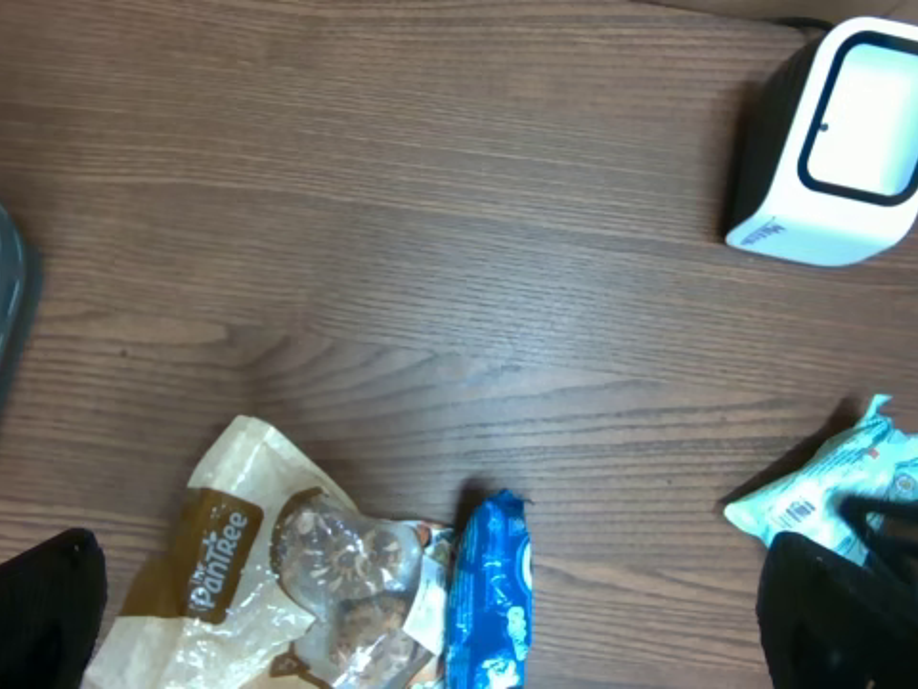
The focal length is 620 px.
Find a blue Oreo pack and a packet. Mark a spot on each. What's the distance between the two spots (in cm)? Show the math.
Blue Oreo pack: at (490, 590), depth ~ 35.0 cm
Packet: at (873, 462), depth ~ 37.7 cm
Offset across the image ~ 24.7 cm
Depth offset = 37.7 - 35.0 = 2.7 cm
Distance = sqrt(offset across the image**2 + depth offset**2) = sqrt(24.7**2 + 2.7**2) = 24.8 cm
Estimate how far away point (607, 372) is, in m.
0.404
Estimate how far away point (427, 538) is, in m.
0.380
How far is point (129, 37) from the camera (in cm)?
40.1
